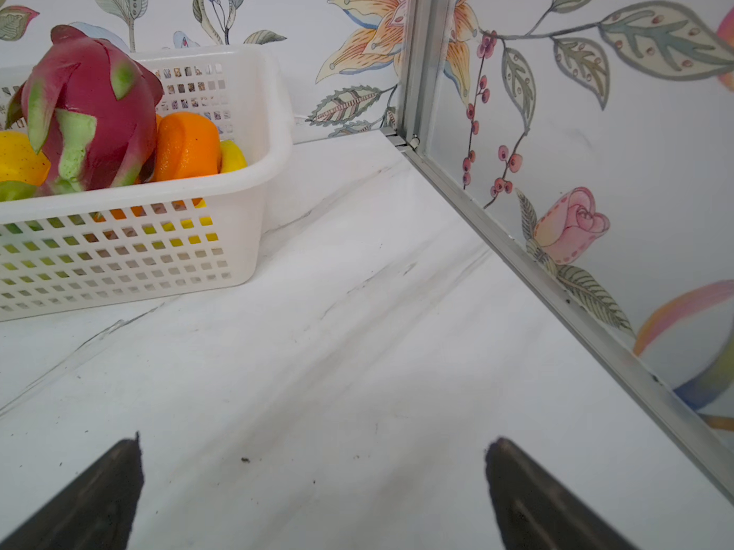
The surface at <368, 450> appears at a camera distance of 0.186 meters.
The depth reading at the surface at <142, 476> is 0.092 meters.
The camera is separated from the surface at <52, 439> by 0.169 meters.
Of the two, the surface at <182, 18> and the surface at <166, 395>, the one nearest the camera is the surface at <166, 395>.
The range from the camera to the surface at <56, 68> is 0.176 meters.
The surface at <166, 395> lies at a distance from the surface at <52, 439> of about 0.060 meters.
